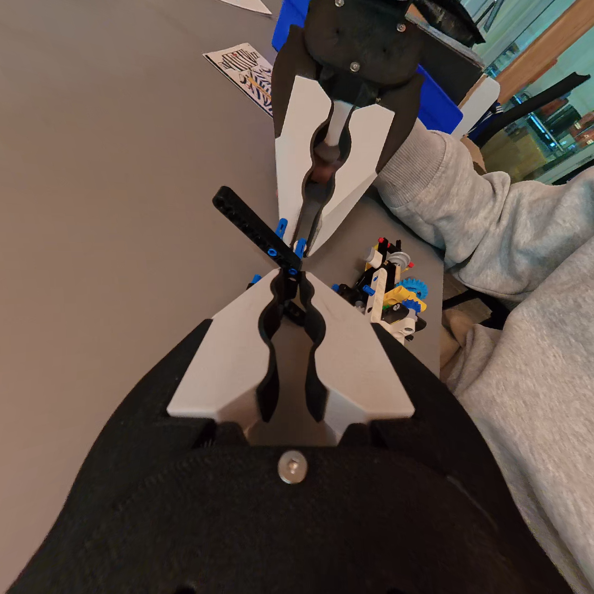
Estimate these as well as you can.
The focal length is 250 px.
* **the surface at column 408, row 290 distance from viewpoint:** 17 centimeters.
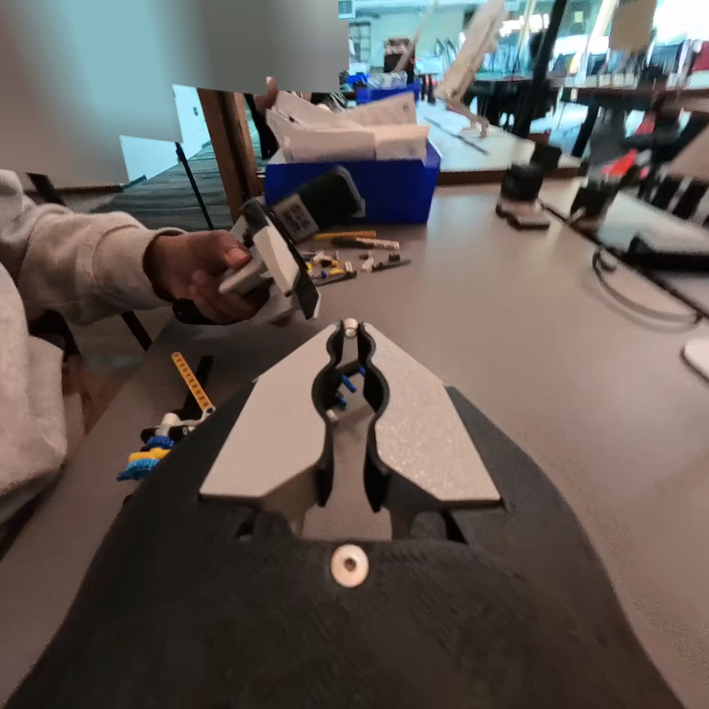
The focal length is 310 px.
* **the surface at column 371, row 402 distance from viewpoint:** 11 centimeters.
